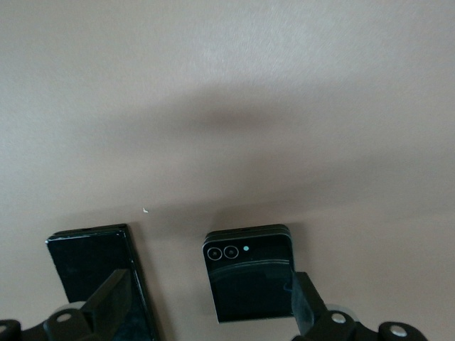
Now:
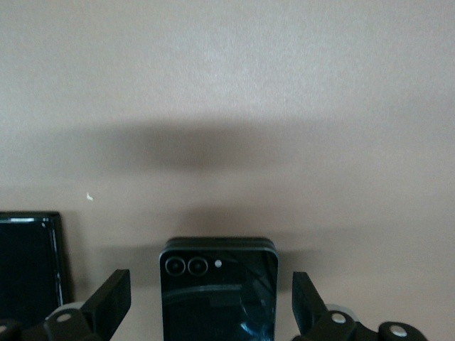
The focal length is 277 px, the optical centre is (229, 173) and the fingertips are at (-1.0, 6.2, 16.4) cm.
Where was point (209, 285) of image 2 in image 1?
[241, 262]
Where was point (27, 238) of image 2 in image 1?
[109, 245]
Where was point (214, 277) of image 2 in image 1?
[244, 258]
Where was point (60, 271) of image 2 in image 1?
[135, 266]
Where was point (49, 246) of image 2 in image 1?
[125, 249]
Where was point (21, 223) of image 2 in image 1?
[103, 235]
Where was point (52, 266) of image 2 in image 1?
[130, 263]
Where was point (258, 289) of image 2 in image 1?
[280, 262]
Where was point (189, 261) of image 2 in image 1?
[224, 249]
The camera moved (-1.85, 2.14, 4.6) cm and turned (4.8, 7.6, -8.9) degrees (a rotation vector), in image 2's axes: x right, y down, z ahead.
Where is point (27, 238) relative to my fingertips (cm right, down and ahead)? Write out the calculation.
Same point in image 1: (109, 245)
Lens distortion: small, but the point shifts too little to triangulate reliably
Depth by eye ≈ 16.0 cm
Right of the camera ≈ -11.9 cm
Down from the camera ≈ 3.8 cm
Offset = (right, down, depth) - fingertips = (-11.9, 3.8, 16.0) - (-1.0, 6.2, 16.4) = (-10.9, -2.4, -0.4) cm
Between the fingers? no
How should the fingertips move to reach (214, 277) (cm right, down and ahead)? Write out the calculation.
Same point in image 1: (244, 258)
Lens distortion: small
With the camera's turn undone = (244, 258) rotated by (-4.8, -7.6, 8.9) degrees = (192, 283)
Shift in x = 192 - 214 = -22 px
Pixels from centre = 192 - 229 = -37 px
Depth = (focal length × move right - pixels from centre × move ahead) / shift = (277 × (-1.85) - (-37) × 4.6) / (-22) = (-512.45 - (-170.2)) / (-22) = -342.25 / (-22) = 15.6 cm
Right of the camera = (x - centre x) × depth / focal length = (214 - 229) × 15.6 / 277 = -0.8 cm
Down from the camera = (y - centre y) × depth / focal length = (277 - 173) × 15.6 / 277 = 5.9 cm
Offset = (right, down, depth) - fingertips = (-0.8, 5.9, 15.6) - (-1.0, 6.2, 16.4) = (0.2, -0.3, -0.8) cm
Between the fingers? yes
